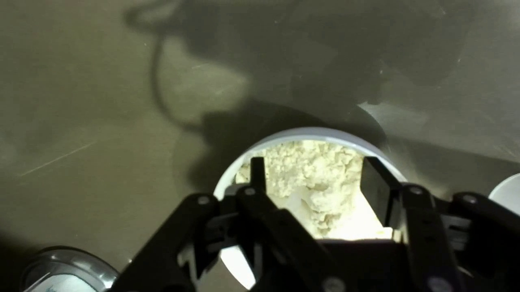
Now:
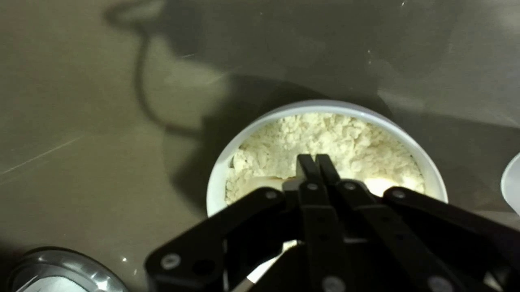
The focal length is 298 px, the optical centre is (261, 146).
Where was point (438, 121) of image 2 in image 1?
[427, 149]
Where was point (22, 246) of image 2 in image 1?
[36, 244]
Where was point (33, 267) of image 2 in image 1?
[45, 265]
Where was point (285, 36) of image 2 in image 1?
[288, 66]
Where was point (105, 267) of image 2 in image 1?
[112, 268]
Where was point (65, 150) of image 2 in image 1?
[82, 157]
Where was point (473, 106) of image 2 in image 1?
[460, 137]
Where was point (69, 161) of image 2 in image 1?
[85, 168]
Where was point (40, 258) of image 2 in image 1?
[52, 257]
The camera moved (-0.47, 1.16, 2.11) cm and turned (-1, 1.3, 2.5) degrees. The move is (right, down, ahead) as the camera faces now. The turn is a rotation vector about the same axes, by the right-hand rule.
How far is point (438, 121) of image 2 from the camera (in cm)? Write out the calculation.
In image 1: (427, 149)
Lens distortion: small
With the camera's turn undone = (427, 149) rotated by (1, -1.3, -2.5) degrees = (418, 137)
Disparity in x = 418 - 438 = -20 px
Pixels from centre = 418 - 261 = 157 px
Depth = (focal length * move right - pixels from centre * move ahead) / disparity = (298 * (-0.47) - 157 * 2.11) / (-20) = (-140.06 - 331.27) / (-20) = -471.33 / (-20) = 23.6 cm
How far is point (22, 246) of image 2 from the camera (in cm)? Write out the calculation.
In image 1: (36, 244)
Lens distortion: small
With the camera's turn undone = (36, 244) rotated by (1, -1.3, -2.5) degrees = (31, 250)
Disparity in x = 31 - 22 = 9 px, too small to triangulate
Depth ≈ 38.2 cm
